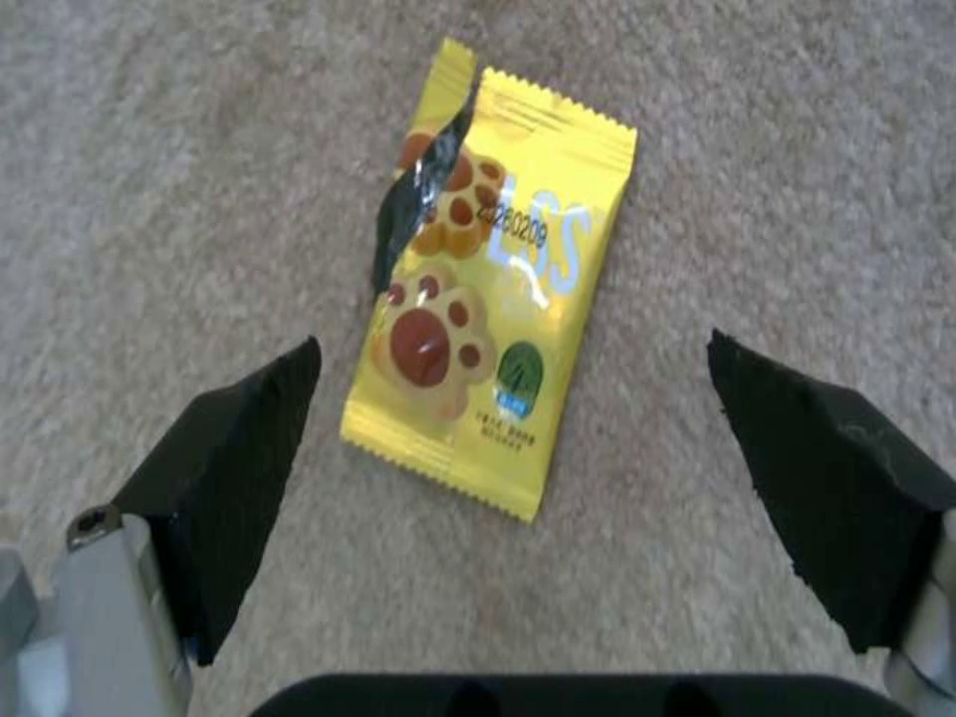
Query: I'm about to grab the small yellow wrapper at (499,288). How wide is it?
Result: 5.7 cm.
